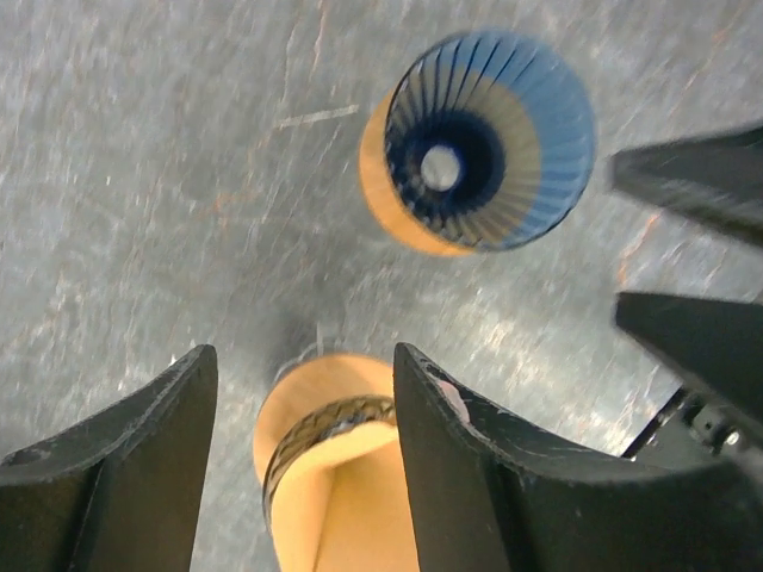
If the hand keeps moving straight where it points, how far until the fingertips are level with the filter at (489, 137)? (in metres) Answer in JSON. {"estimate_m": 0.157}
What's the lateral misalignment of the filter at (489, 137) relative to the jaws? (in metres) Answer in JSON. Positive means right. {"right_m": 0.100}
